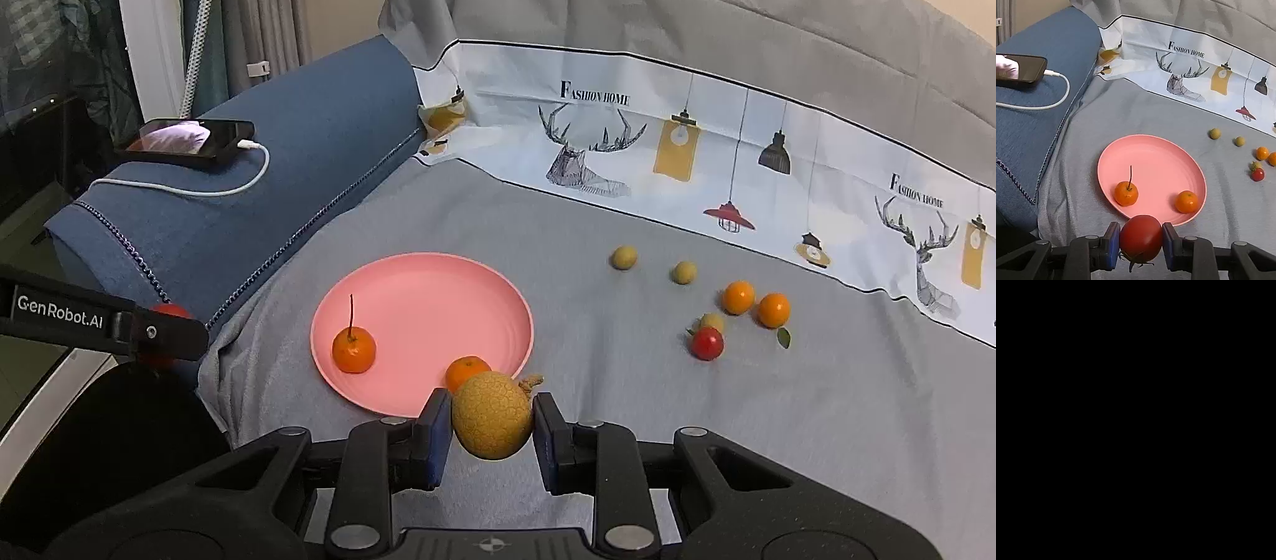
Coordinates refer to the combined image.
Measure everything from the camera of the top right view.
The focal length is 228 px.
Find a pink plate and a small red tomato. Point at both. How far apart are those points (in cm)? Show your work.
Pink plate: at (1148, 158), depth ≈ 44.4 cm
Small red tomato: at (1257, 173), depth ≈ 49.0 cm
Difference across the image ≈ 26.3 cm
Depth difference = 49.0 - 44.4 = 4.6 cm
Total distance = √(difference across the image² + depth difference²) = √(26.3² + 4.6²) = 26.7 cm
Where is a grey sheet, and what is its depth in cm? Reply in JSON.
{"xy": [1240, 212], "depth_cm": 42.3}
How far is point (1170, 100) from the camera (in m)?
0.619
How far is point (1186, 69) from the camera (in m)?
0.689
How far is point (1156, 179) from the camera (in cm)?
41.8
